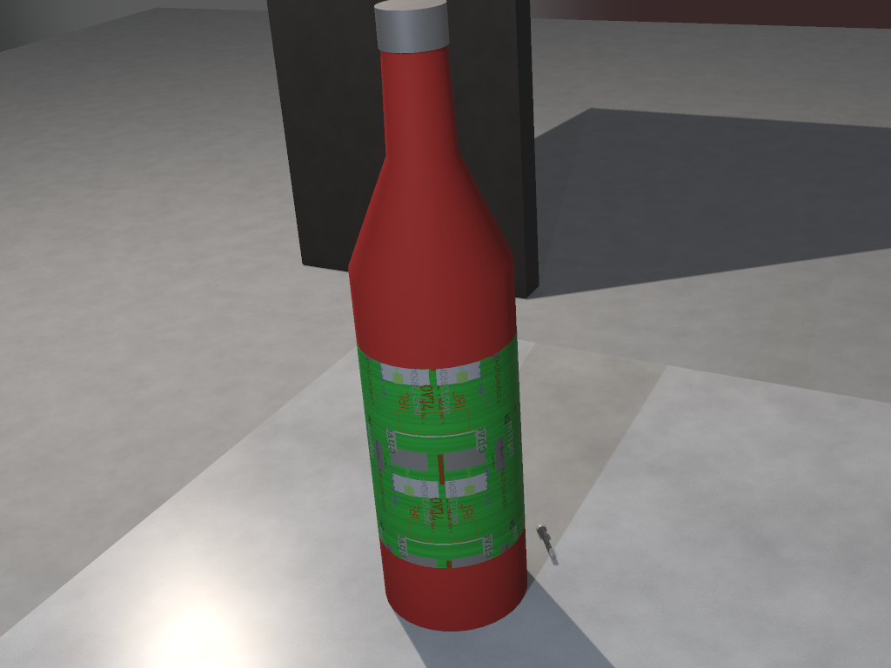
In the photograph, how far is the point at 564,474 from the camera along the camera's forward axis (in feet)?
2.207

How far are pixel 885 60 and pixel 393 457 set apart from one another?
3.922 metres

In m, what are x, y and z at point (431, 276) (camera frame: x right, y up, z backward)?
(-0.006, 0.025, -0.471)

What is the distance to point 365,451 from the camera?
2.333ft

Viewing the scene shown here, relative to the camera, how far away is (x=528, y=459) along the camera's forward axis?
0.690 m

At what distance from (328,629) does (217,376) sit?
1.599 meters

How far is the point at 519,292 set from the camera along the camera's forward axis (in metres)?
2.332

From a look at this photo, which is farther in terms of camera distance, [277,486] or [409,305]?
[277,486]

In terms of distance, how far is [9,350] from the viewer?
7.472 feet

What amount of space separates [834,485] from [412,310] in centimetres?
31.0

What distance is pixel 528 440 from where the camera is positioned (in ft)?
2.329

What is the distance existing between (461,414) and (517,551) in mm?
96

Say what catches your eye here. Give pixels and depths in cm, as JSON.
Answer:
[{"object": "bottle", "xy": [438, 350], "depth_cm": 48.4}]

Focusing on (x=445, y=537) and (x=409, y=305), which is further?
(x=445, y=537)

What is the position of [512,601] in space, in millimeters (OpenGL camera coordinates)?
(34, -137, -563)

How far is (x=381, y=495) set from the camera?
1.768 ft

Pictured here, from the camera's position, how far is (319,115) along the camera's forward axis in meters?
2.379

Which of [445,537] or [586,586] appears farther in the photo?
[586,586]
